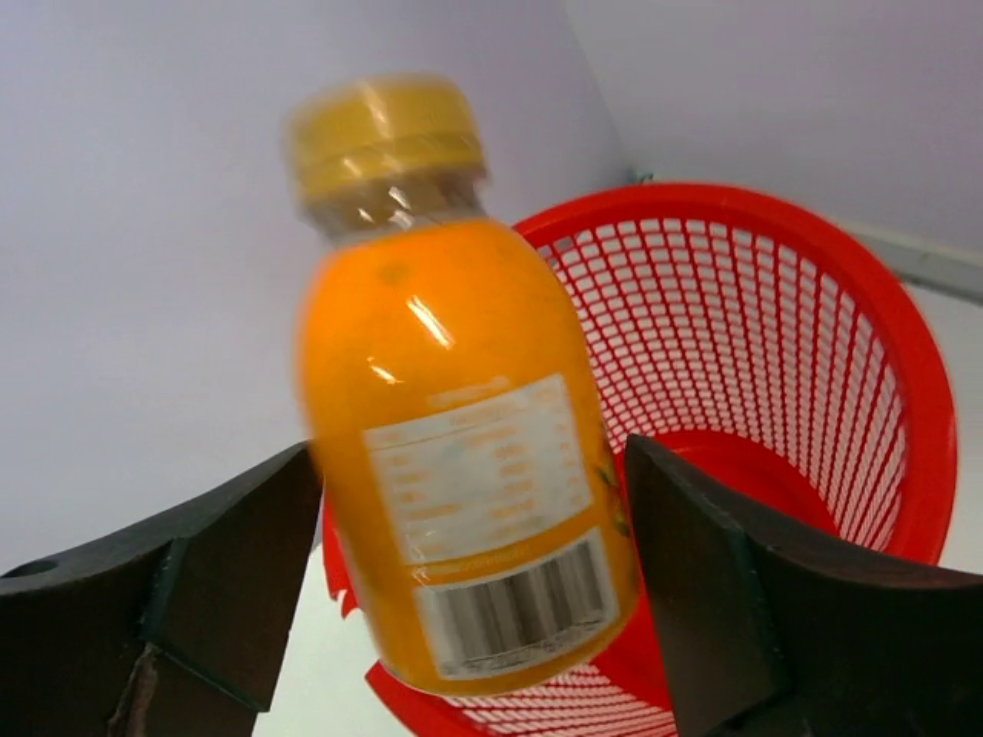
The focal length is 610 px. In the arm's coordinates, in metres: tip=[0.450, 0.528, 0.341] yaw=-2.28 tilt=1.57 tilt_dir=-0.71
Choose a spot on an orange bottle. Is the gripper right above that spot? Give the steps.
Orange bottle: at (461, 446)
Going straight down, the gripper lands at: (473, 451)
Offset right in the picture ≈ 0.016 m
Offset up in the picture ≈ -0.020 m
Picture right, in the arm's axes = (cos(yaw), sin(yaw)) = (cos(-2.28), sin(-2.28)) = (-0.651, -0.759)
Picture up, in the arm's axes = (-sin(yaw), cos(yaw)) = (0.759, -0.651)
Move = offset right × picture right + offset up × picture up = 0.016 × (-0.651, -0.759) + (-0.020) × (0.759, -0.651) = (-0.026, 0.001) m
Target = tip + move = (0.450, 0.528) + (-0.026, 0.001) = (0.424, 0.529) m
Distance to move = √((-0.026)² + 0.001²) = 0.026 m
Lined up (within 0.02 m)? 0.026 ≥ 0.02, so no
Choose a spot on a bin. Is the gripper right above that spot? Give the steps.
Bin: at (860, 353)
Going straight down, the gripper lands at: (473, 451)
Offset right in the picture ≈ 0.107 m
Offset up in the picture ≈ 0.068 m
Picture right, in the arm's axes = (cos(yaw), sin(yaw)) = (cos(-2.28), sin(-2.28)) = (-0.651, -0.759)
Picture up, in the arm's axes = (-sin(yaw), cos(yaw)) = (0.759, -0.651)
Move = offset right × picture right + offset up × picture up = 0.107 × (-0.651, -0.759) + 0.068 × (0.759, -0.651) = (-0.018, -0.125) m
Target = tip + move = (0.450, 0.528) + (-0.018, -0.125) = (0.432, 0.403) m
Distance to move = √((-0.018)² + (-0.125)²) = 0.126 m
Lined up (within 0.02 m)? 0.126 ≥ 0.02, so no
